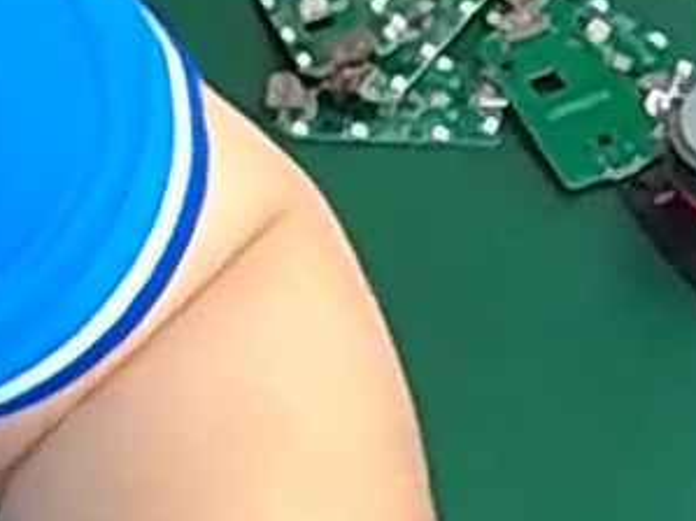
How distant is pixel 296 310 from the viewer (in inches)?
12.16

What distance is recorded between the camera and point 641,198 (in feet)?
1.39

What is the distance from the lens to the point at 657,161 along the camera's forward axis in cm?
43.0

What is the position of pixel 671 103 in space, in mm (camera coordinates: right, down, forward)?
(78, -38, 404)

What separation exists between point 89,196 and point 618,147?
0.20 metres

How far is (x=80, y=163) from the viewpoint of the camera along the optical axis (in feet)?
0.90

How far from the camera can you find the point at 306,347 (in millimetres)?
306

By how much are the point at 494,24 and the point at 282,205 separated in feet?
0.57

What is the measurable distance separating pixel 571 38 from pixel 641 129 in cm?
4.6

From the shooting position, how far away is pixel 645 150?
0.43 m

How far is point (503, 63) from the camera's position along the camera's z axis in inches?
18.13

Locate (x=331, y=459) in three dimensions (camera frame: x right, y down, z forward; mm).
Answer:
(-3, 35, 297)

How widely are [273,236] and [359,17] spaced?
0.566 ft

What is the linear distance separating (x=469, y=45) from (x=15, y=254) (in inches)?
8.99

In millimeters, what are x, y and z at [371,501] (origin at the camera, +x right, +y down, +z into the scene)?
(4, 42, 296)

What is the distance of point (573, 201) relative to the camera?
1.421 feet

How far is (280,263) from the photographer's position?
0.31m
